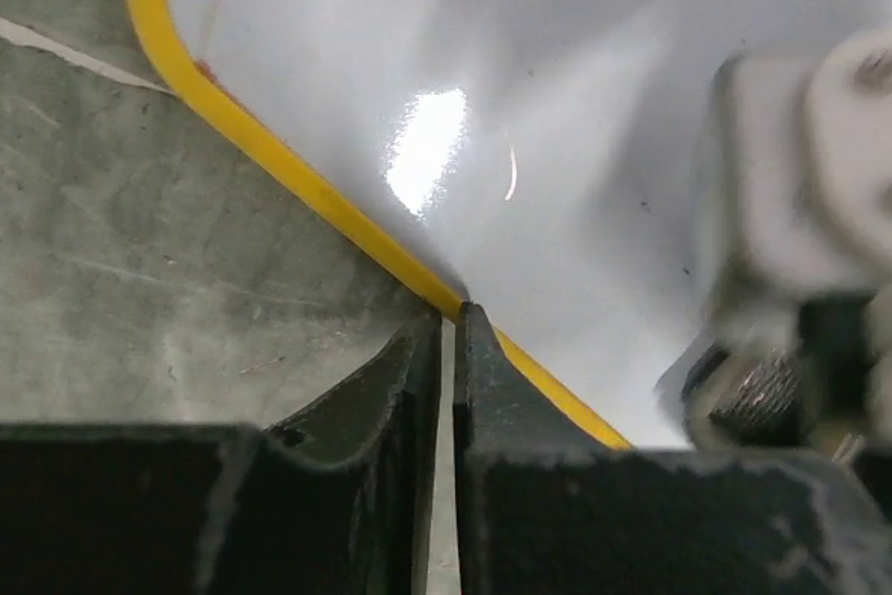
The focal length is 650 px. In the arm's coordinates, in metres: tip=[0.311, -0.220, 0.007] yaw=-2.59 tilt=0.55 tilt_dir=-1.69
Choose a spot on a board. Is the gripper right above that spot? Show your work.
Board: pixel (516, 53)
Where the gripper would land: (444, 308)
Error right in the picture: about 0.014 m
Error up in the picture: about 0.057 m
Picture right, in the arm's axes = (cos(yaw), sin(yaw)) = (cos(-2.59), sin(-2.59)) = (-0.852, -0.524)
Picture up, in the arm's axes = (-sin(yaw), cos(yaw)) = (0.524, -0.852)
Move = error right * picture right + error up * picture up = 0.014 * (-0.852, -0.524) + 0.057 * (0.524, -0.852) = (0.018, -0.056) m
New position = tip + move = (0.311, -0.220) + (0.018, -0.056) = (0.329, -0.276) m
Length of the move = sqrt(0.018^2 + (-0.056)^2) = 0.059 m
Lined up (within 0.02 m)? 0.059 >= 0.02, so no
